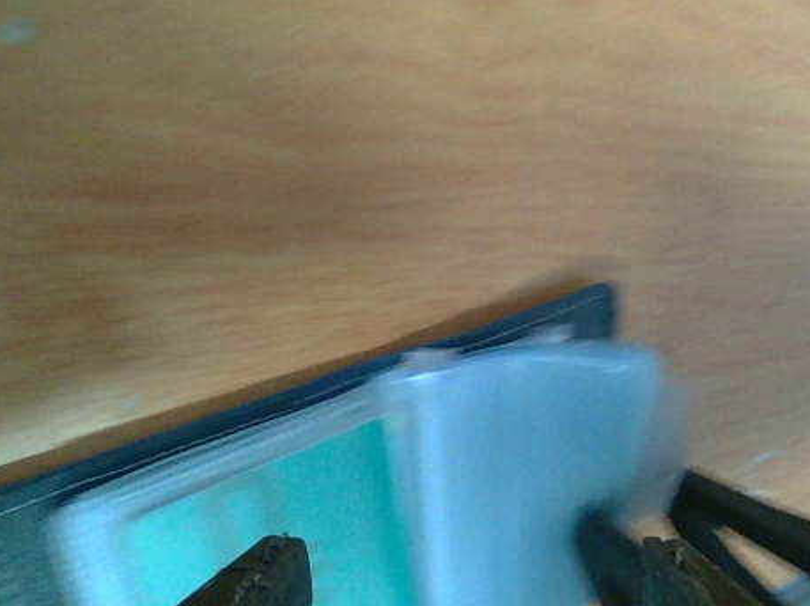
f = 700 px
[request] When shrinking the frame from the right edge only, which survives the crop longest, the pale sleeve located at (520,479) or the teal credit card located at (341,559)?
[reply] the teal credit card
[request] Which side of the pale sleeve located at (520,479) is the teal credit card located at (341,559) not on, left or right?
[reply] right
